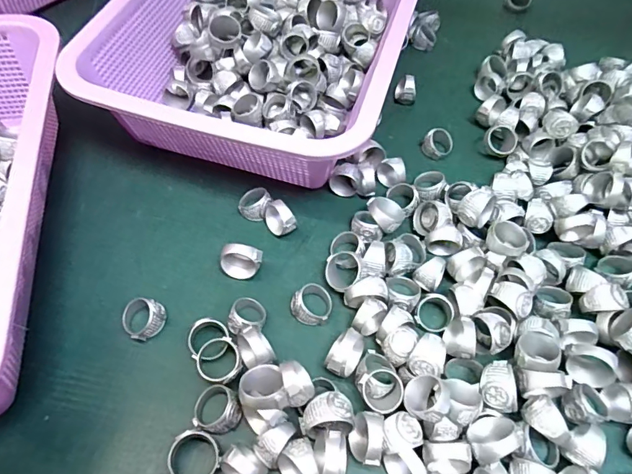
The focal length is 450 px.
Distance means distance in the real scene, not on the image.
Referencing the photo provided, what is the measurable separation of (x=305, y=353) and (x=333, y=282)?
1.96 inches

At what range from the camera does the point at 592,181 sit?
0.336 meters

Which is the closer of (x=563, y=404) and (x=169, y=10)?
(x=563, y=404)

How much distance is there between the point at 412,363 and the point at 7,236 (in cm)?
23.0

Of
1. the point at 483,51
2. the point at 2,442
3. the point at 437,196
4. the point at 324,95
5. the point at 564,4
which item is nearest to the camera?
the point at 2,442

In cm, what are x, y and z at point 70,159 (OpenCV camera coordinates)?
(-20.2, -6.4, 37.4)

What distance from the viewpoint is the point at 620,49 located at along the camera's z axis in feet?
1.497

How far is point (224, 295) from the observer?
0.310 m

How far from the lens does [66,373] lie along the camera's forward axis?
0.280 meters

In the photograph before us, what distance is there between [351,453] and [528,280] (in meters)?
0.158

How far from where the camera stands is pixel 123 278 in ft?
1.035

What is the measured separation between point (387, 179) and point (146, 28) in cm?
23.6

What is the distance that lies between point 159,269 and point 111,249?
0.040 meters

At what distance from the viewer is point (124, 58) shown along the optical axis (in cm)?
35.9

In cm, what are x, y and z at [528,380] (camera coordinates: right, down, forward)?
(12.2, 8.2, 26.1)

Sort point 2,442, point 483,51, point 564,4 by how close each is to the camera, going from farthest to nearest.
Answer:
point 564,4
point 483,51
point 2,442

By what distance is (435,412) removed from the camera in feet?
0.795

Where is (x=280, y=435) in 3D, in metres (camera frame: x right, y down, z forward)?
(-0.019, 0.107, 0.244)

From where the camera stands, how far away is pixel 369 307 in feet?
0.944

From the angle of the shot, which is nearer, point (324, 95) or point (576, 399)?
point (576, 399)

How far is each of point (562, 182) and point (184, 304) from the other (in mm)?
292

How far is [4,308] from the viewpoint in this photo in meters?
0.213
